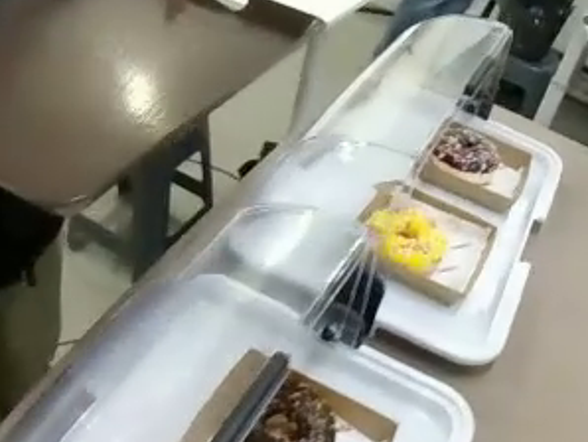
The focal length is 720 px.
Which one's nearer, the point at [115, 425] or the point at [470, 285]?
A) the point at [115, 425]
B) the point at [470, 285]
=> A)
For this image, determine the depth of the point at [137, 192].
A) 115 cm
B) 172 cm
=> B)
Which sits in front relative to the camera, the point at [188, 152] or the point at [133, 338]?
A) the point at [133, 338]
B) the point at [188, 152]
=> A)
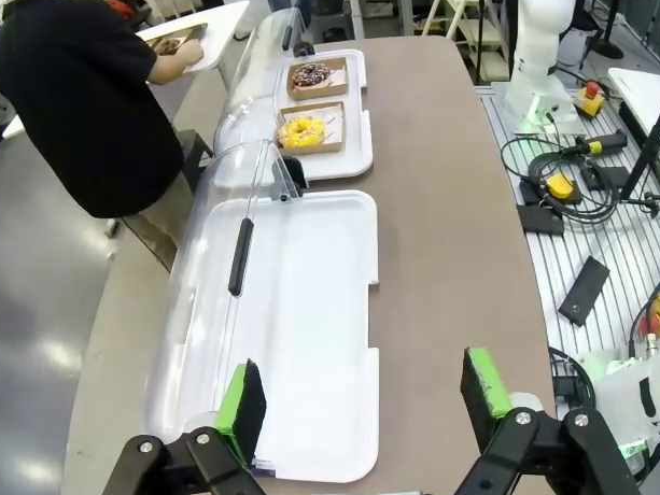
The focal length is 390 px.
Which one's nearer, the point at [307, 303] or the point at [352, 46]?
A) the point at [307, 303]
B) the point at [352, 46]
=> A)
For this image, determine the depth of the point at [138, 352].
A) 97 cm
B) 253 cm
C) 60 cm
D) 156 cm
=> D)
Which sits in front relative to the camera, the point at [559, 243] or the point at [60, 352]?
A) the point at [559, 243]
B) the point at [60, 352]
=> A)
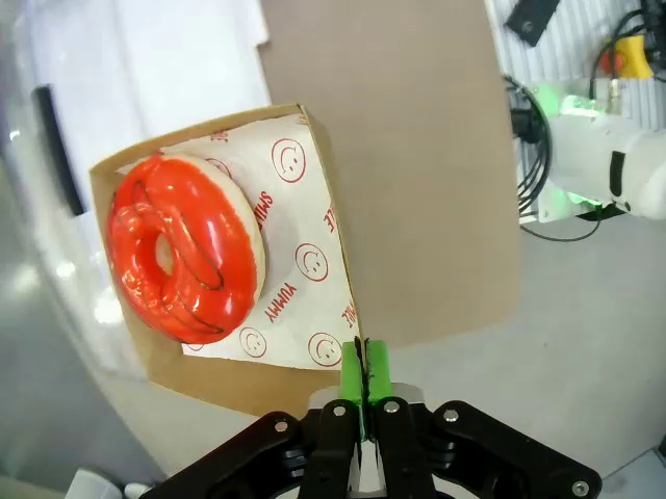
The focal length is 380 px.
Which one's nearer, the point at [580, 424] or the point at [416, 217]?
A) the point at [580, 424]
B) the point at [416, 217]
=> B)
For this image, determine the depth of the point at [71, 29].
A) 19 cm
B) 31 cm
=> B)
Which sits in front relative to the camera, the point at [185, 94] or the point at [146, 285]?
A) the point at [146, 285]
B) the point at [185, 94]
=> A)
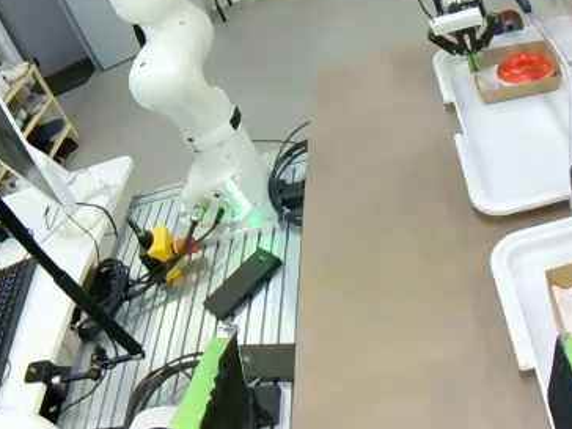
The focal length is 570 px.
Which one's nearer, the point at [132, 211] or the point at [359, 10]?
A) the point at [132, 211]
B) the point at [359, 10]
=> A)
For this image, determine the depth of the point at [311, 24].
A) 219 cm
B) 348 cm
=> B)
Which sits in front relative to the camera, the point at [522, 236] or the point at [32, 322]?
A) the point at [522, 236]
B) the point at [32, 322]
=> A)
